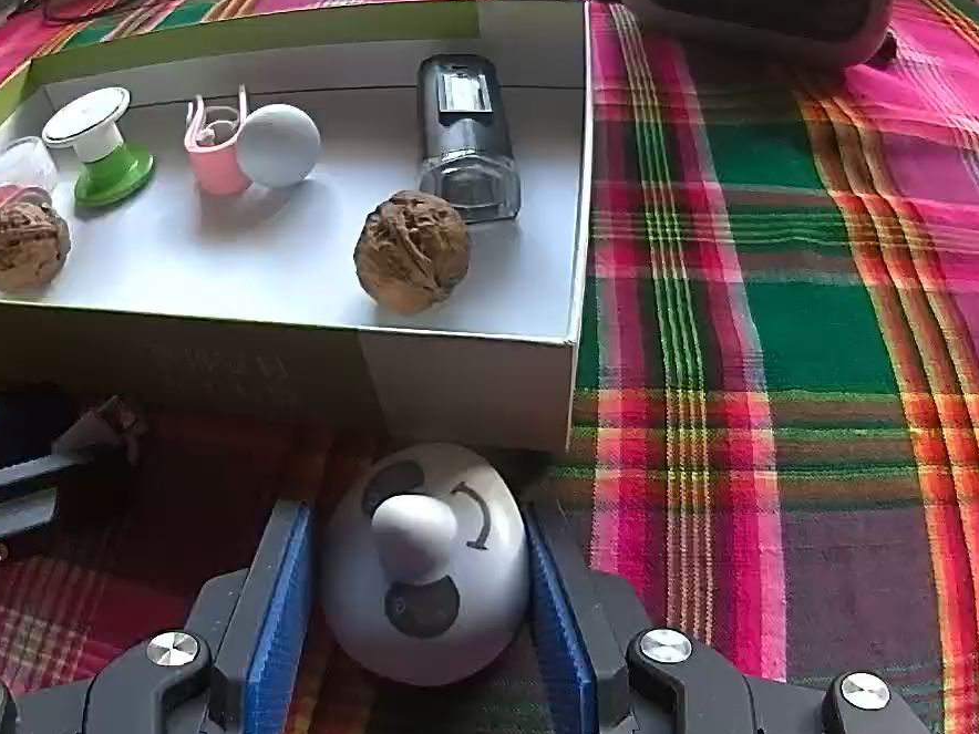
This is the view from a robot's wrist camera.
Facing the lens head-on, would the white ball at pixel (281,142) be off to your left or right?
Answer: right
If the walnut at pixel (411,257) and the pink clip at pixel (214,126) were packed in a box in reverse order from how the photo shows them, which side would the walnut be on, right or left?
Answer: left
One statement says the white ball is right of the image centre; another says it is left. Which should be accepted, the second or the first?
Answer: the second
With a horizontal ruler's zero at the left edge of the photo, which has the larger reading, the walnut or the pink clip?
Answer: the walnut
